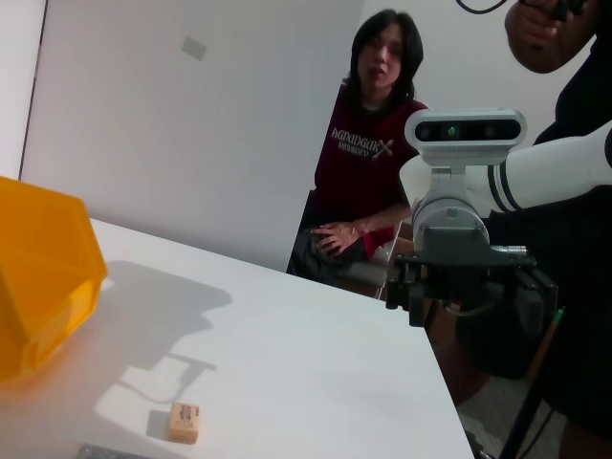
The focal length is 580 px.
Need the closer of the eraser seen at [185, 423] and the trash can seen at [38, 286] to the camera. Use a full sentence. Answer: In the comparison between the eraser seen at [185, 423] and the trash can seen at [38, 286], the closer to the camera is the eraser.
What depth would a depth sensor at the camera report for the surface at [17, 418]? Use a full sentence. Answer: The camera sees the surface at [17, 418] at a depth of 0.417 m.
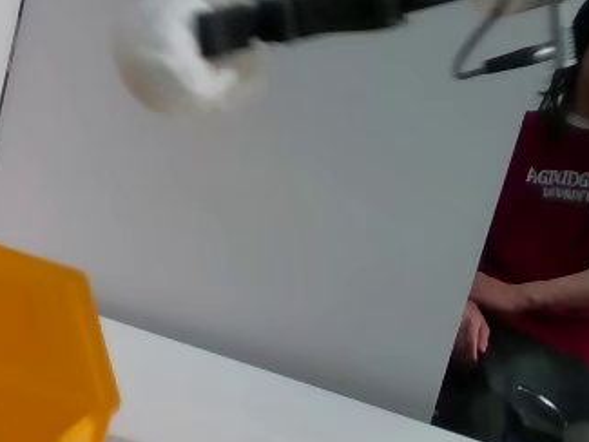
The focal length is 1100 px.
Need the closer of the surface at [82, 214] and the surface at [511, 437] to the camera. Use a full sentence. Answer: In the comparison between the surface at [82, 214] and the surface at [511, 437], the closer to the camera is the surface at [82, 214].
What depth would a depth sensor at the camera report for the surface at [569, 125]? Use a full sentence. Answer: The camera sees the surface at [569, 125] at a depth of 2.328 m.
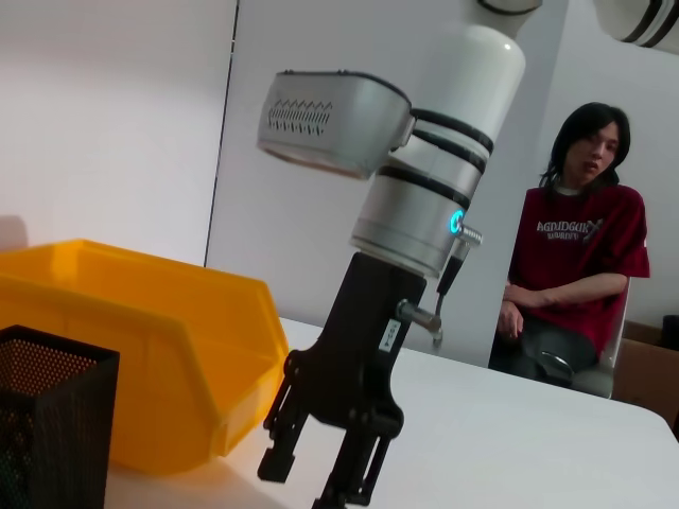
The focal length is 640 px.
Need the closer of the seated person seen at [573, 256] and the surface at [516, 162] to the camera. Use a full sentence. Answer: In the comparison between the seated person seen at [573, 256] and the surface at [516, 162], the closer to the camera is the surface at [516, 162].
What depth would a depth sensor at the camera report for the surface at [676, 357]? Use a full sentence. Answer: The camera sees the surface at [676, 357] at a depth of 2.512 m.
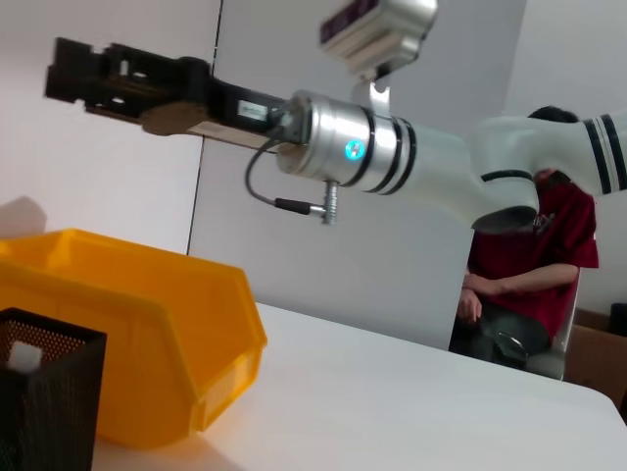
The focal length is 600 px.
Need the closer of the surface at [590, 23] and the bin seen at [148, 335] to the camera. Use a full sentence. Answer: In the comparison between the surface at [590, 23] and the bin seen at [148, 335], the closer to the camera is the bin seen at [148, 335].
What depth would a depth sensor at the camera report for the surface at [172, 363]? Use a full sentence. Answer: The camera sees the surface at [172, 363] at a depth of 0.423 m.
